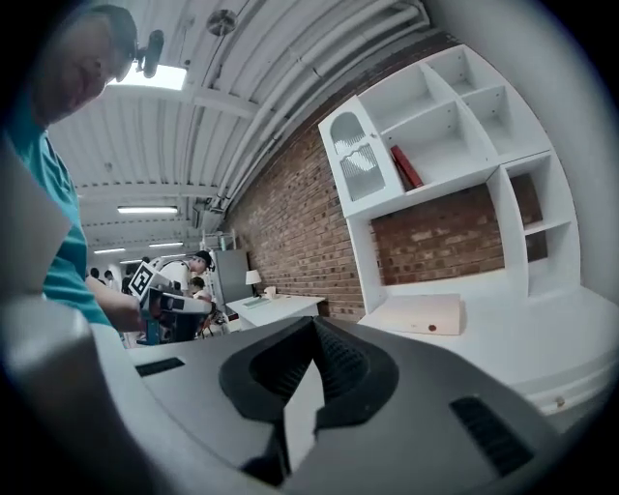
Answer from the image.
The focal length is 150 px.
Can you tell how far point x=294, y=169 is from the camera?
1.43 m
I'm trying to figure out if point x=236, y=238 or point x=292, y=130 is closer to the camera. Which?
Point x=292, y=130
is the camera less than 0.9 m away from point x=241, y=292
No
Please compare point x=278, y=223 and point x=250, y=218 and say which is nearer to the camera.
Point x=278, y=223
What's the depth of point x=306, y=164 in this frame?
1.31 m
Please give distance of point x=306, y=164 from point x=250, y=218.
1.41 m
